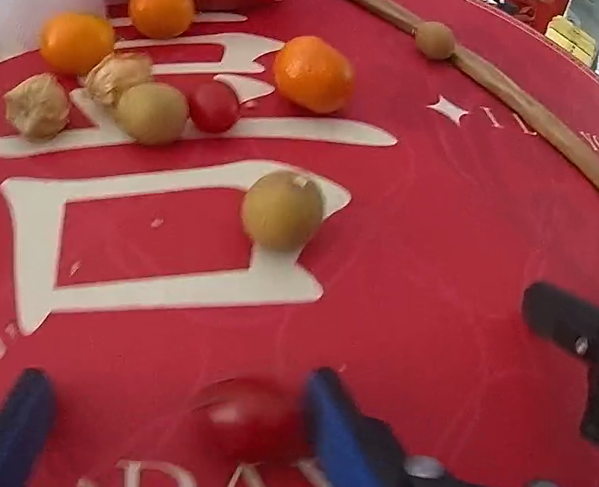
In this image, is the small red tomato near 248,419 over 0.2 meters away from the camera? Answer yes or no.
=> No.
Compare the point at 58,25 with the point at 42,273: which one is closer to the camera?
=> The point at 42,273.
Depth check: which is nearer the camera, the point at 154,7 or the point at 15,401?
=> The point at 15,401.
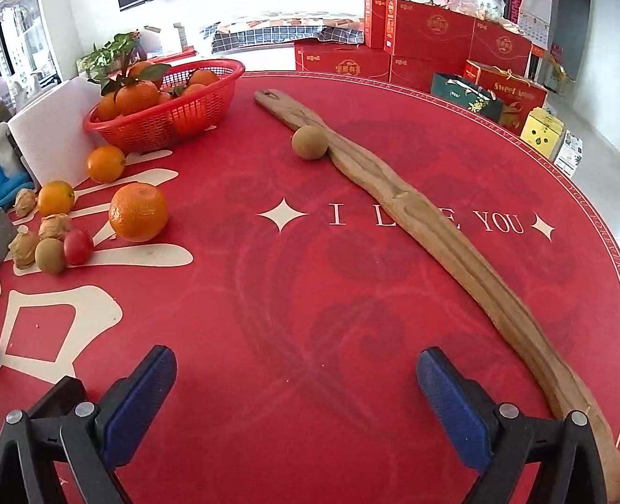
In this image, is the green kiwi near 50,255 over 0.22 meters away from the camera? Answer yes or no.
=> No.
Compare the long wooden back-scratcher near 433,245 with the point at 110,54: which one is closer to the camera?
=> The long wooden back-scratcher near 433,245.
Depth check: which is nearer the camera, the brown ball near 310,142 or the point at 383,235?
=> The point at 383,235.
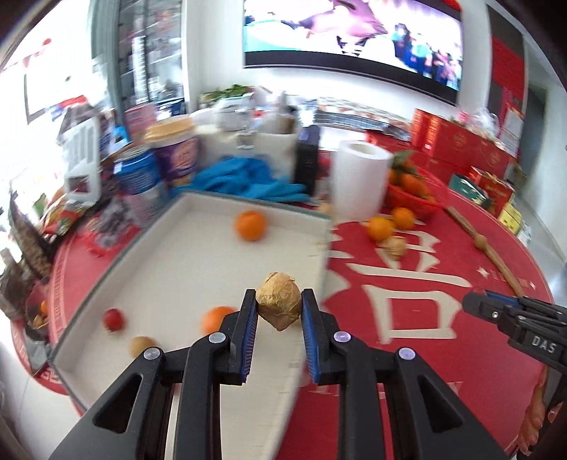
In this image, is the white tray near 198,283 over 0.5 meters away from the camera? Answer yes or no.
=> No.
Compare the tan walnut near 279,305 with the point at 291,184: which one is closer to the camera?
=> The tan walnut near 279,305.
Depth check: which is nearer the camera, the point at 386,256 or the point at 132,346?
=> The point at 132,346.
